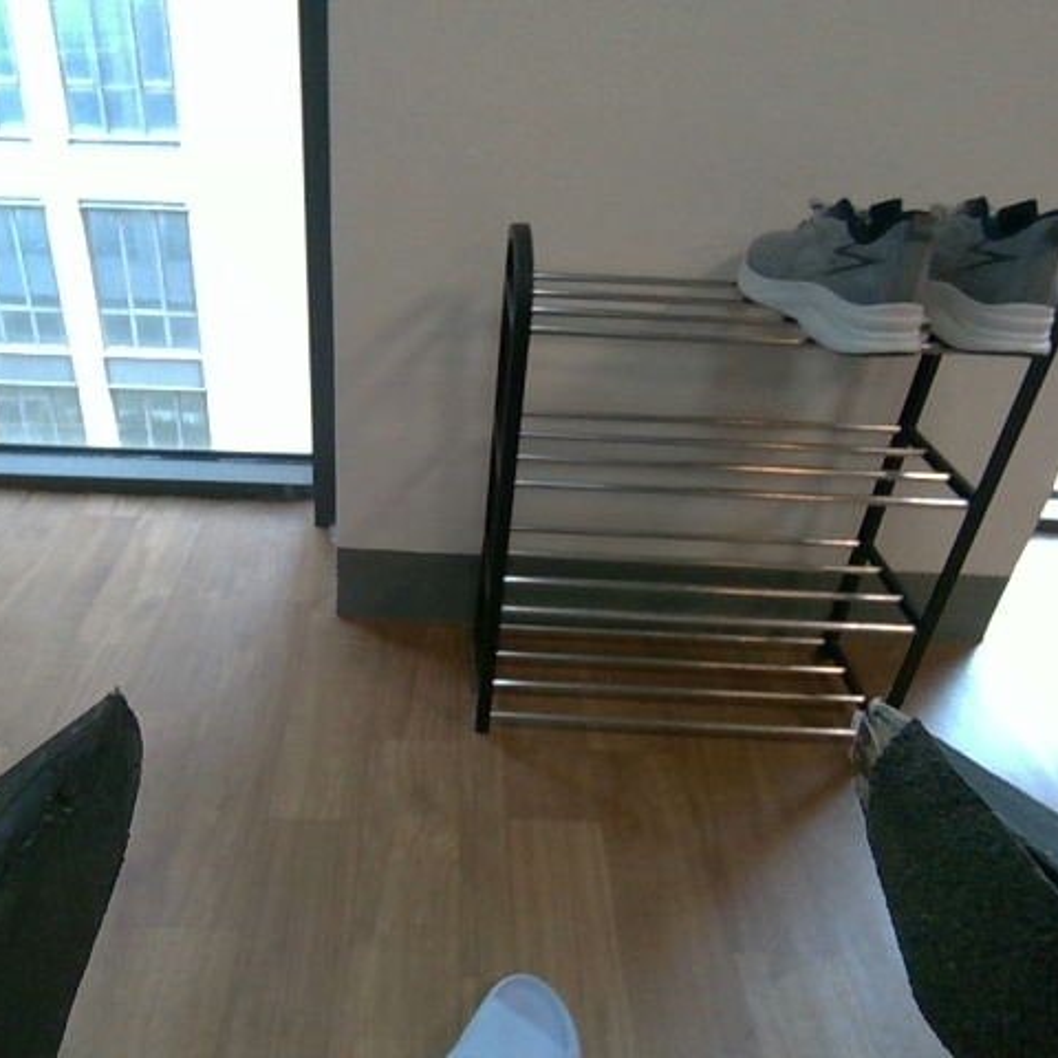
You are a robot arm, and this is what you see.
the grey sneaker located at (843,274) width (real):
16 centimeters.
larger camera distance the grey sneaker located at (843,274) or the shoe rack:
The shoe rack.
